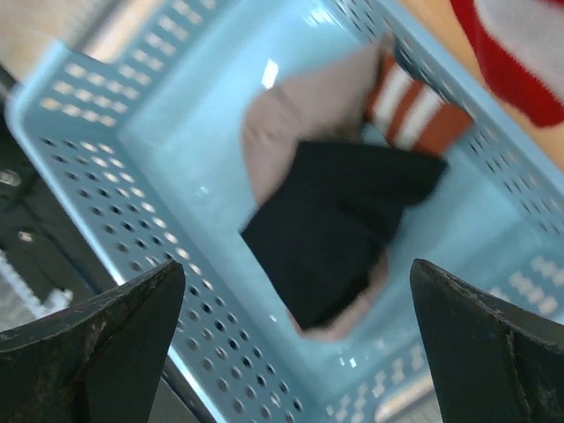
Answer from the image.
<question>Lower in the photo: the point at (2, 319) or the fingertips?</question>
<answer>the point at (2, 319)</answer>
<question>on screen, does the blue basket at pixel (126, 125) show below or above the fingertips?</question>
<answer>above</answer>
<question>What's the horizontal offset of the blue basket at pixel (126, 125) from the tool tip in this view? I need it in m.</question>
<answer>left by 0.143 m</answer>
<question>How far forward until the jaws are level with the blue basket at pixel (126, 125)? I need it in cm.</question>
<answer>17.5 cm</answer>
